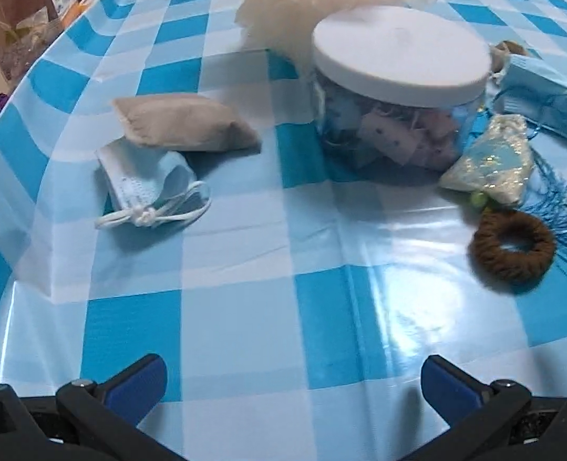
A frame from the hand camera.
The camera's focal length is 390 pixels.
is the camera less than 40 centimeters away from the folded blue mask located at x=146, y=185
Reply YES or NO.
YES

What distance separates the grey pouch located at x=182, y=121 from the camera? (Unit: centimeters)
21 centimeters

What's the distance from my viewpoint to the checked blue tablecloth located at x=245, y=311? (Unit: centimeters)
18 centimeters

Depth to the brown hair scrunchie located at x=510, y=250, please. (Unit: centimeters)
18 centimeters

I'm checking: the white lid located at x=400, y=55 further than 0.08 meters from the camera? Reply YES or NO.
YES

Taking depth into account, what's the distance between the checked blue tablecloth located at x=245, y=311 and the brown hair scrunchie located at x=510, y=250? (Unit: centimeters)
14 centimeters

